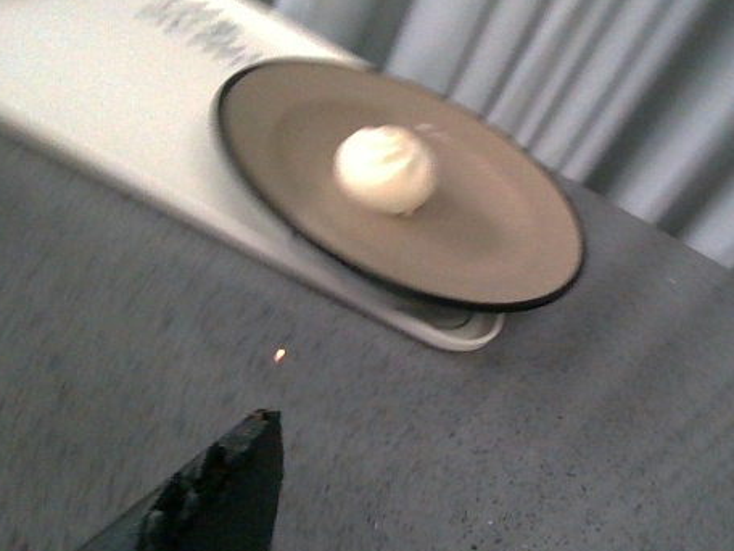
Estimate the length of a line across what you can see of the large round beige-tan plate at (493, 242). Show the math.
Actual size ≈ 22.9 cm
Opposite edges: (221, 90), (574, 276)
Size in pixels = sqrt((574 - 221)^2 + (276 - 90)^2) = 399 px
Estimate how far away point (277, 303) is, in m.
0.328
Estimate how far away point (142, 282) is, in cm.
30.1
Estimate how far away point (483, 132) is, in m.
0.483
